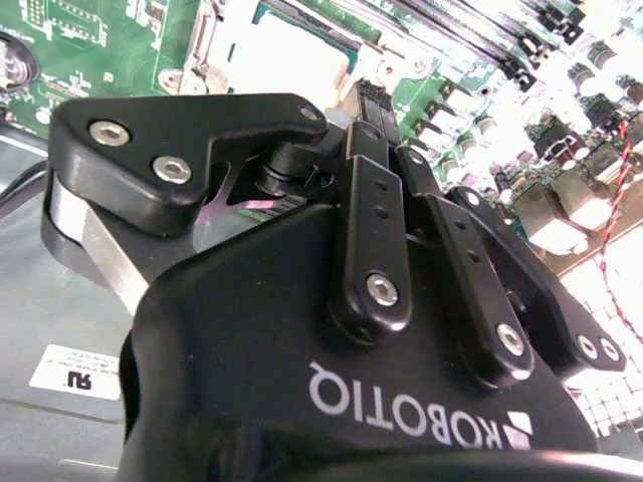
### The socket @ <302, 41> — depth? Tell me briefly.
16.4 centimetres, roughly.

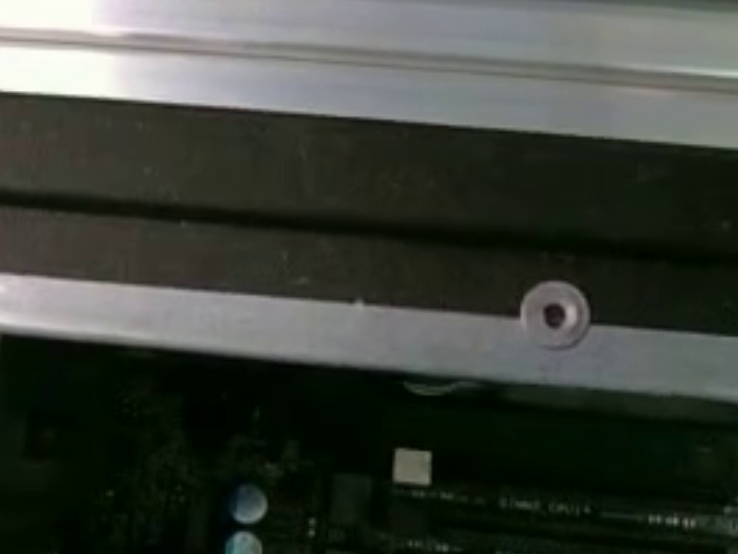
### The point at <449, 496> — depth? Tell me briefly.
22.2 centimetres, roughly.

